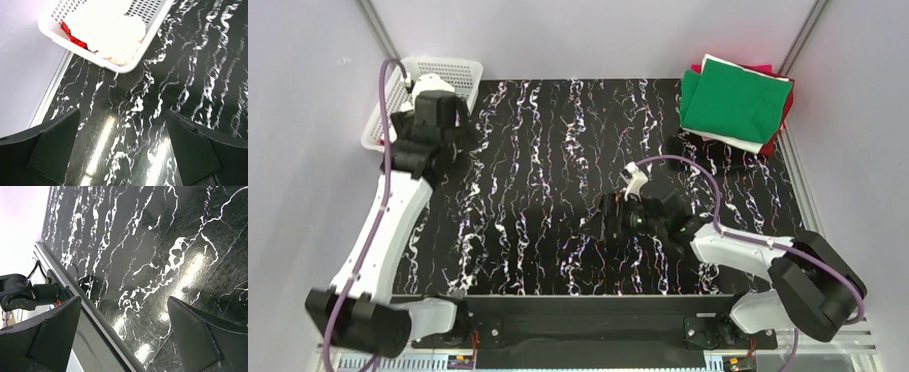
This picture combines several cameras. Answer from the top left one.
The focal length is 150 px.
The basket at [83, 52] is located 23 centimeters from the end effector's fingertips.
